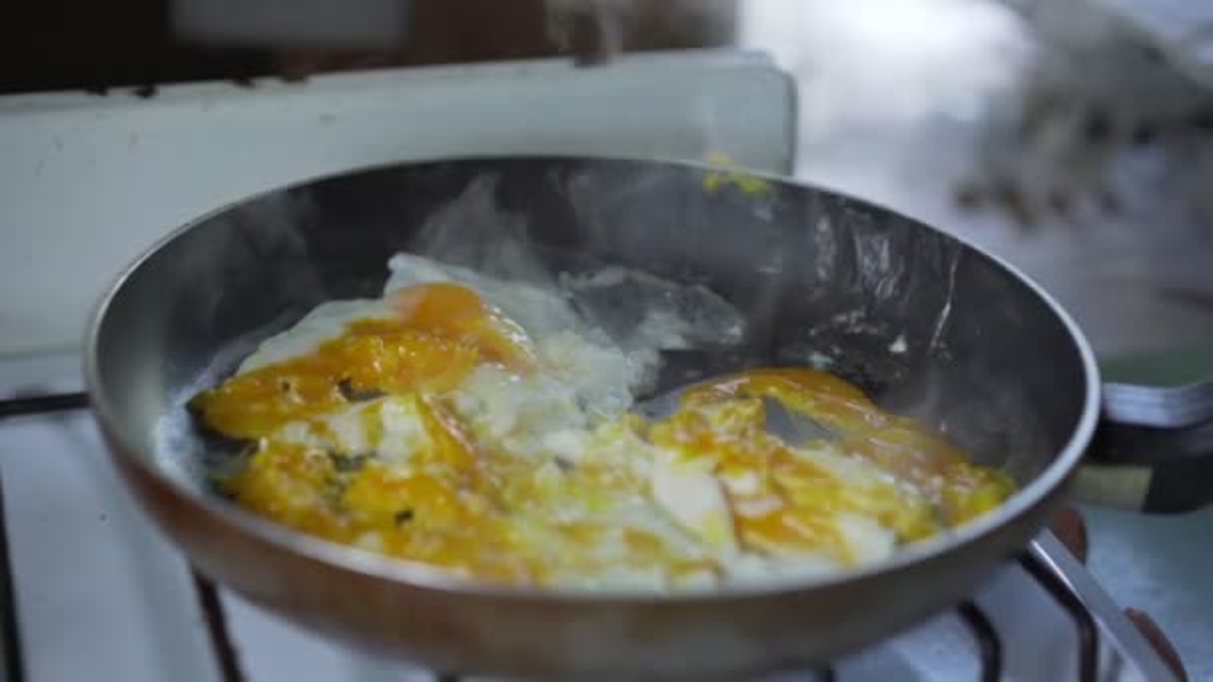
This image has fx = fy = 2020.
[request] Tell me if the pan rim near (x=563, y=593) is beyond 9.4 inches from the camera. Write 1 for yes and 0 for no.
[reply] 1
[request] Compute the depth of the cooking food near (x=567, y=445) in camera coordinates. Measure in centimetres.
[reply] 55.3
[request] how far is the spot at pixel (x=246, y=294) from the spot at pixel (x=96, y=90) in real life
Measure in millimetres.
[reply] 94
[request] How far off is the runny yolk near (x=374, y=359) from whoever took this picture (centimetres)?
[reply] 59.2
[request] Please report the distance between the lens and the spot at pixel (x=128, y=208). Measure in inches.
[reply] 25.9
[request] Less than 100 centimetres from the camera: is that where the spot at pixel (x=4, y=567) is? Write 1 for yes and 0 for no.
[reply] 1
